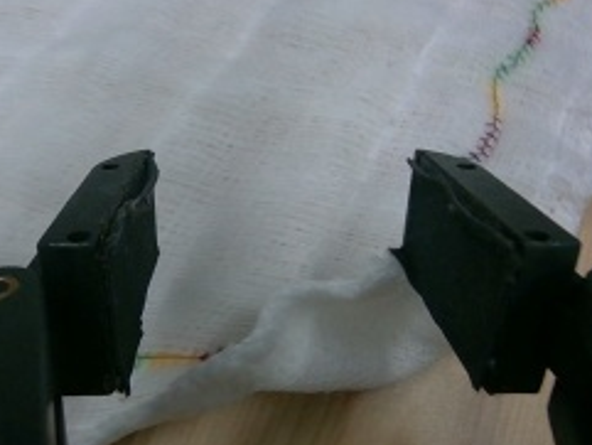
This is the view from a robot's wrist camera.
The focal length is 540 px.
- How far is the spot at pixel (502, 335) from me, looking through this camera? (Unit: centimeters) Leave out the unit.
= 8.0
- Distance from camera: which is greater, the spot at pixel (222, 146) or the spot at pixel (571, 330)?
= spot at pixel (222, 146)
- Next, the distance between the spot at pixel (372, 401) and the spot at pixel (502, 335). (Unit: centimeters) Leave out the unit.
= 5.0
